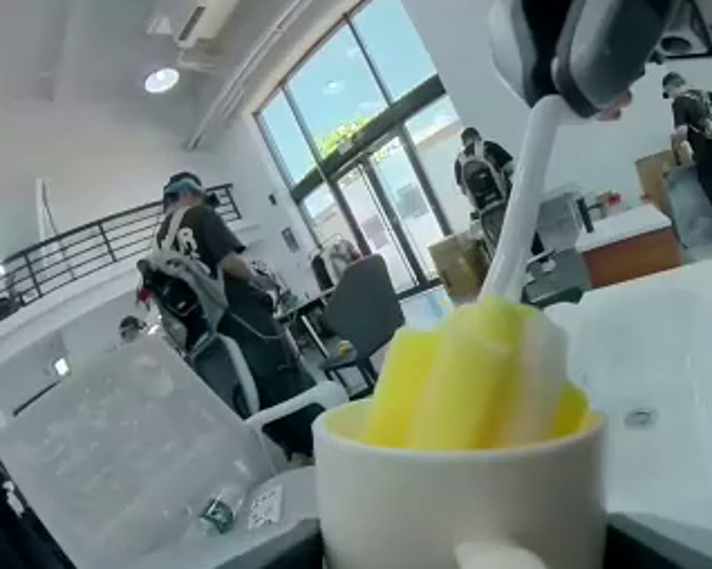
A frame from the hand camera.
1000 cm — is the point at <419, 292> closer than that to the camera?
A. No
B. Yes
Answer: B
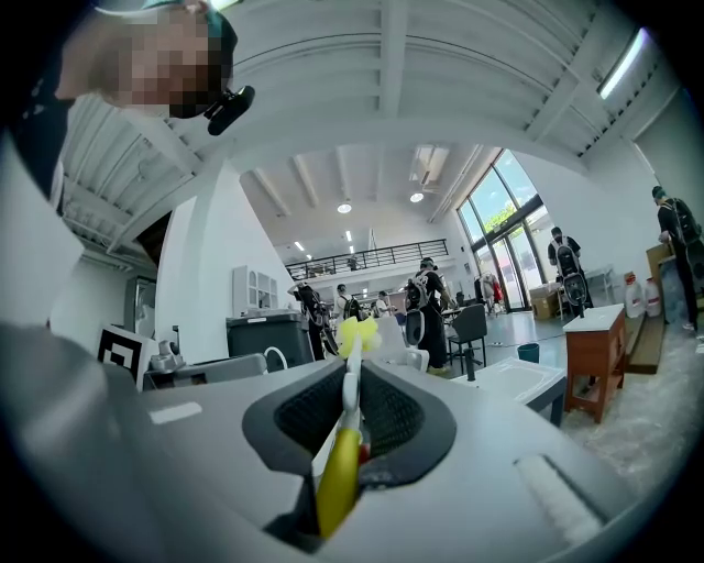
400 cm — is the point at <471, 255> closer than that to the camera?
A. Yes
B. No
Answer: B
